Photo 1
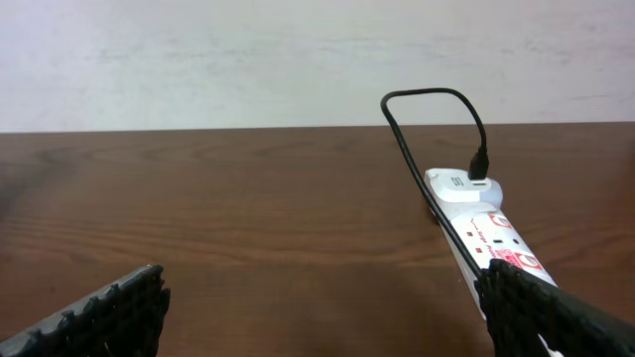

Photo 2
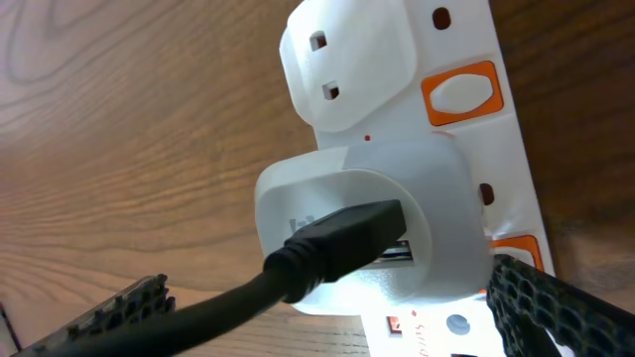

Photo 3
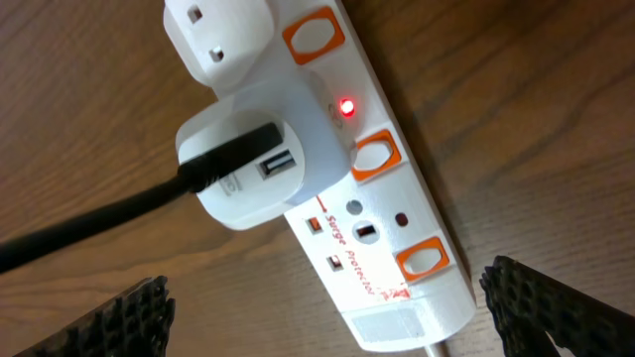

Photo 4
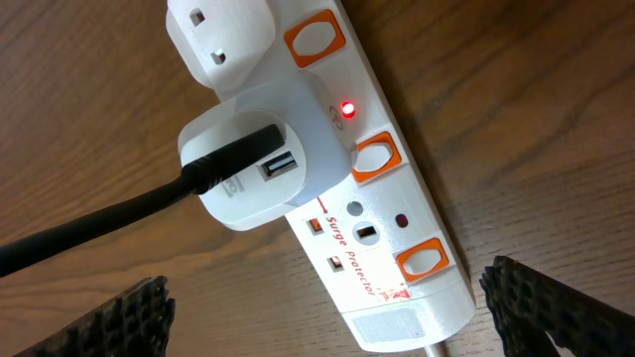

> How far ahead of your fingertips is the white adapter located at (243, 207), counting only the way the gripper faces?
About 1.5 in
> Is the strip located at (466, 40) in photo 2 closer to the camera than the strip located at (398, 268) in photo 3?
Yes
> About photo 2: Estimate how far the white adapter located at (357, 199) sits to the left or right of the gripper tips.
Right: 0.4 in
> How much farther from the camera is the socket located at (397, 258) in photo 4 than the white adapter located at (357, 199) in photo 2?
2.7 in
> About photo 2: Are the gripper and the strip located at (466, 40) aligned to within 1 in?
No
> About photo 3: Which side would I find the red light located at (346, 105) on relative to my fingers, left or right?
Right
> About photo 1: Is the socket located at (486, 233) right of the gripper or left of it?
Right
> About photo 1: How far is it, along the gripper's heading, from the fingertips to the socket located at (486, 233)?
About 7.4 in
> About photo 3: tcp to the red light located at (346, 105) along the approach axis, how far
About 2.4 in
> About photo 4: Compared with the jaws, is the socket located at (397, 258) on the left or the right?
Right
